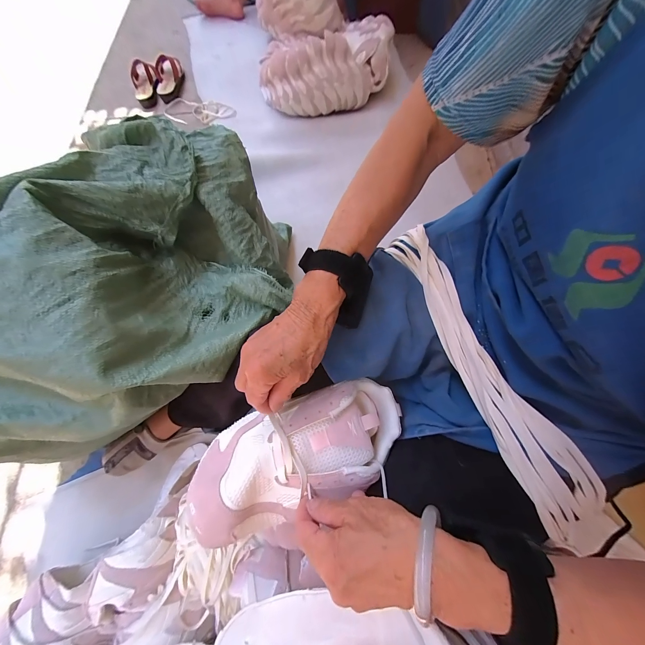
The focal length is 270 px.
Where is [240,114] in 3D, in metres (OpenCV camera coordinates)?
(-0.326, -0.827, 1.093)

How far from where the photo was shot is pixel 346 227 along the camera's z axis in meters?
0.251

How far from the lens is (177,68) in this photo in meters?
1.126

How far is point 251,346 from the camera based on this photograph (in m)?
0.251

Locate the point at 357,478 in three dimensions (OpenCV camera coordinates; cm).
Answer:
(3.4, 15.3, 26.9)

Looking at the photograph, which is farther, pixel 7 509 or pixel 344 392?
pixel 7 509

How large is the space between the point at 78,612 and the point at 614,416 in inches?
31.71

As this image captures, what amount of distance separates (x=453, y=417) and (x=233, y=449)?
24.5cm

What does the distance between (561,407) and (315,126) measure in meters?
1.122

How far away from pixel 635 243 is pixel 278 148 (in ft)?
3.386

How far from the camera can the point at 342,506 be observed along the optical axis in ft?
0.741

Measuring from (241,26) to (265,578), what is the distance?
6.717ft

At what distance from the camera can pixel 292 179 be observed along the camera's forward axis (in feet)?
3.022

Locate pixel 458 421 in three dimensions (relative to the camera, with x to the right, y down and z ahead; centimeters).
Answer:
(15.2, 11.1, 30.6)

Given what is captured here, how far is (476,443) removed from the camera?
0.293 metres

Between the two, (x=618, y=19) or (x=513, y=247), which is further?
(x=513, y=247)

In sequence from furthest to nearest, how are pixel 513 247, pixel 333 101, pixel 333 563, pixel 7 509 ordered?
pixel 333 101 > pixel 7 509 > pixel 513 247 > pixel 333 563

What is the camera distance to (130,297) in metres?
0.359

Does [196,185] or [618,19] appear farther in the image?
[196,185]

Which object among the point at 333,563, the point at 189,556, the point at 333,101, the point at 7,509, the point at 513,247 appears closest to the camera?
the point at 333,563

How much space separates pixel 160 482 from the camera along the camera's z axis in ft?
2.002

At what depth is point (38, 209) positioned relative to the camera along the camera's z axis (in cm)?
31.1

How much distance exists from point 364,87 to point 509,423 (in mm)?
1158
